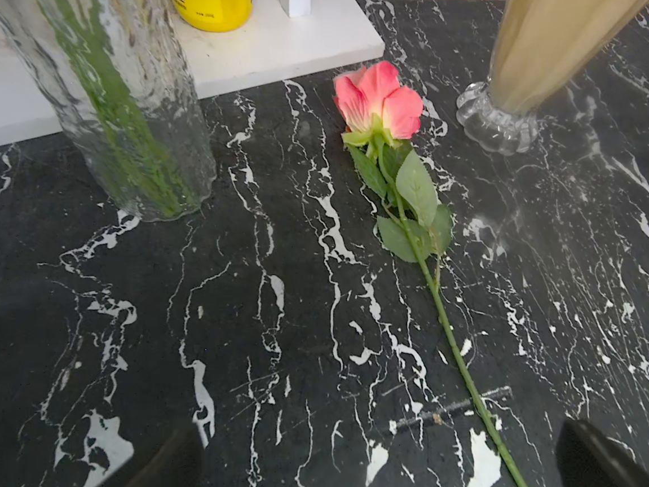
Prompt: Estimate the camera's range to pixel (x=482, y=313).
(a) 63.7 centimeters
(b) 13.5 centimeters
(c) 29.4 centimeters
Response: (c) 29.4 centimeters

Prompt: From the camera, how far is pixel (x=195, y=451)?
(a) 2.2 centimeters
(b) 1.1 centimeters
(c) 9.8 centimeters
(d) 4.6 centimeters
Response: (c) 9.8 centimeters

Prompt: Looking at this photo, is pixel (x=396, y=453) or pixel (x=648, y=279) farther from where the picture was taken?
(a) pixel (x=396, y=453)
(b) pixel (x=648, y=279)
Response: (b) pixel (x=648, y=279)

